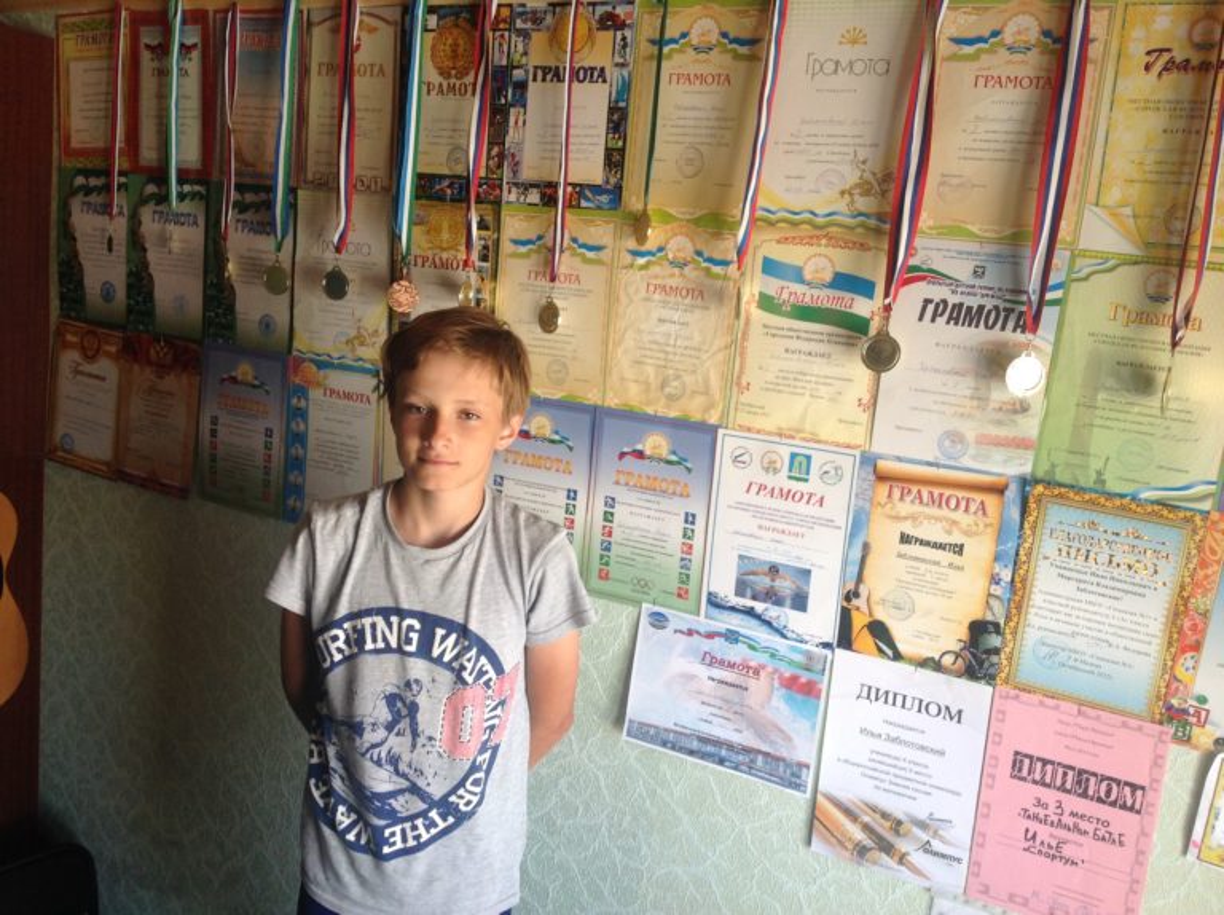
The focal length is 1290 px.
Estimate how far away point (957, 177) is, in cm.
163.4
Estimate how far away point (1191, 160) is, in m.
1.522
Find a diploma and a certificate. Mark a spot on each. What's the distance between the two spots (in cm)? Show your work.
Diploma: pixel (1098, 598), depth ≈ 161.3 cm
Certificate: pixel (901, 770), depth ≈ 174.6 cm
Gap across the image ≈ 32.8 cm
Depth gap = 174.6 − 161.3 = 13.3 cm
Straight-line distance = √(gap across the image² + depth gap²) = √(32.8² + 13.3²) = 35.4 cm
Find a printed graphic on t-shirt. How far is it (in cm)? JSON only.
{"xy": [405, 729], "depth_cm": 167.0}
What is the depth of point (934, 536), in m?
1.693
